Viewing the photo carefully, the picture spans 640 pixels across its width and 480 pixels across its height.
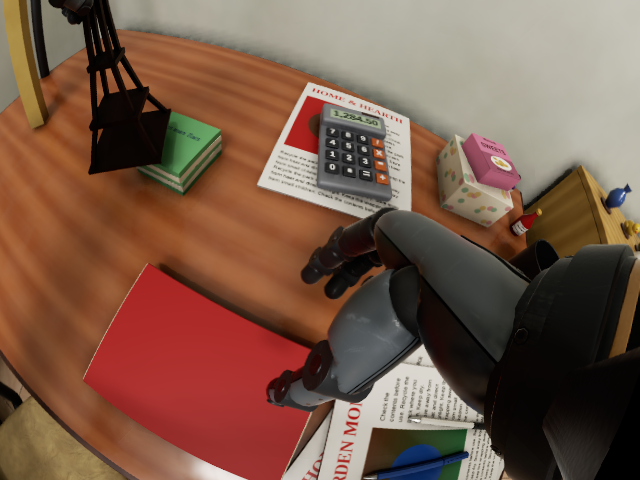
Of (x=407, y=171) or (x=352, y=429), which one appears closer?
(x=352, y=429)

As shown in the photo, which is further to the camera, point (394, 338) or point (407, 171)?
point (407, 171)

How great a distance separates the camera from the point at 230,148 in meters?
0.376

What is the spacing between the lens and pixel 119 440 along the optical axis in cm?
17.8

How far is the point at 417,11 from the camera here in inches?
13.93

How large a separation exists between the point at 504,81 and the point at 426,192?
11.22 inches

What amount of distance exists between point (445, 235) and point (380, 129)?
1.259 feet

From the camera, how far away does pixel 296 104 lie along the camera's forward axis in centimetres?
45.1

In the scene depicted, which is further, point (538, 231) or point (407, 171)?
point (538, 231)

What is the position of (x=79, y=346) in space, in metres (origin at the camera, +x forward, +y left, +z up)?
(0.208, 0.263, -0.116)

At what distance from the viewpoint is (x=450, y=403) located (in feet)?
0.883

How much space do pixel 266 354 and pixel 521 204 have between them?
60.0 cm

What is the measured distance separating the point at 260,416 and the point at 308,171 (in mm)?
308

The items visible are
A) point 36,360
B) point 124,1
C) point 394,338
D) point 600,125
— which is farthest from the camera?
point 124,1

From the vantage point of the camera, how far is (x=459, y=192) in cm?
38.4

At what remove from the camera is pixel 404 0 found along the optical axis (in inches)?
13.59

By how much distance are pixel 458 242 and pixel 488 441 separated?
1.182 feet

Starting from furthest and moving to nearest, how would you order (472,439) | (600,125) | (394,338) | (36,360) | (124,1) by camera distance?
(124,1)
(600,125)
(472,439)
(36,360)
(394,338)

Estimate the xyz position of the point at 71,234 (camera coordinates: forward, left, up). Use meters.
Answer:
(0.258, 0.319, 0.007)

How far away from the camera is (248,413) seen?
0.680 ft

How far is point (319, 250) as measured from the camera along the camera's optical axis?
19.2 cm

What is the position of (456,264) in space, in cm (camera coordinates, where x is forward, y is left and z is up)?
(7.1, -3.8, -0.7)

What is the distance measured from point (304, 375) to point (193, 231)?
0.254 m
